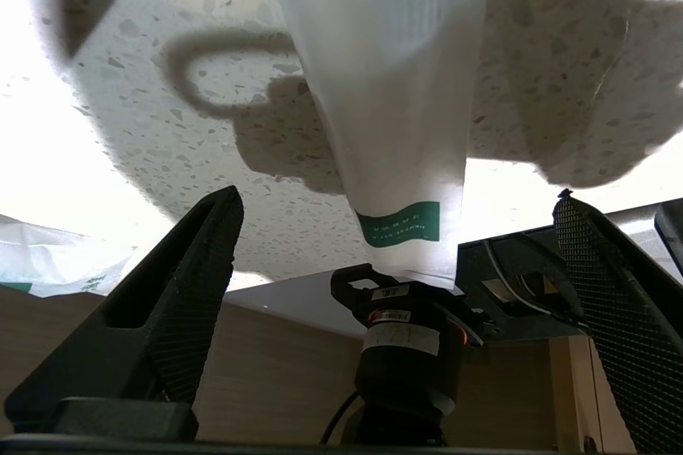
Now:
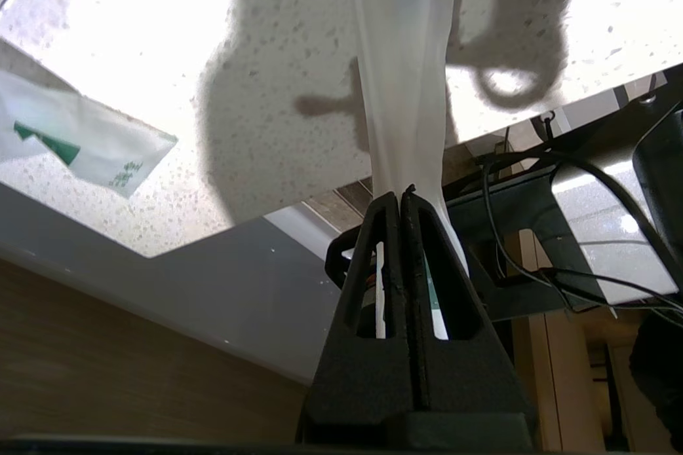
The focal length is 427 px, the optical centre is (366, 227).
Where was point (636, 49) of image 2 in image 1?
[643, 185]
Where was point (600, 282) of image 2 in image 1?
hidden
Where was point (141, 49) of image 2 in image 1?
[64, 194]
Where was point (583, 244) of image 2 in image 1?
hidden
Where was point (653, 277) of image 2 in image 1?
hidden
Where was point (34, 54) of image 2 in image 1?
out of view
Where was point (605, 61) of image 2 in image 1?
[604, 195]
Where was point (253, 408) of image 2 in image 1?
[295, 361]
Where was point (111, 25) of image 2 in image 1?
[22, 180]
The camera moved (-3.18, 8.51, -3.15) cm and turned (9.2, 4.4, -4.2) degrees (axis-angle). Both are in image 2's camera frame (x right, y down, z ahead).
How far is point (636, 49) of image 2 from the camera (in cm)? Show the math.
Same point in image 1: (643, 185)
Lens distortion: small
Corrected for the turn = (643, 185) rotated by (-9.2, -4.4, 4.2) degrees = (598, 272)
Shift in y = 272 - 49 = 223 px
Pixels from centre = 272 - 227 = 45 px
Depth = (focal length * move down - pixels from centre * move ahead) / shift = (427 * 8.51 - 45 * (-3.15)) / 223 = (3633.77 - (-141.75)) / 223 = 3775.52 / 223 = 16.9 cm
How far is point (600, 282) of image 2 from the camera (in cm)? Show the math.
Same point in image 1: hidden, so can't triangulate
Depth: about 33.4 cm
